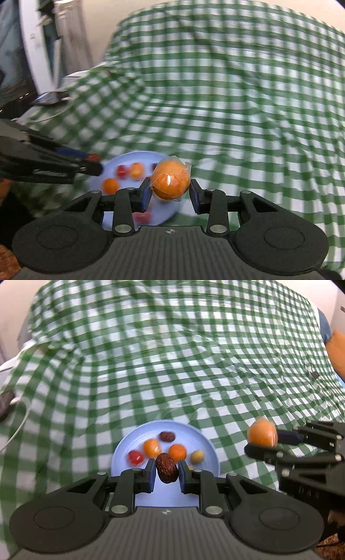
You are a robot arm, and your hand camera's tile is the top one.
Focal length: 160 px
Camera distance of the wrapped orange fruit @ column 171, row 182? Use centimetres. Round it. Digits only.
13

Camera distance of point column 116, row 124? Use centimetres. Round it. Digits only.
50

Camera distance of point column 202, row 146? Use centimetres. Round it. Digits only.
41

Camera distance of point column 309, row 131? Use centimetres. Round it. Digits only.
39

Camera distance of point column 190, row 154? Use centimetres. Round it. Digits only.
40

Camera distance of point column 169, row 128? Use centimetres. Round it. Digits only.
49

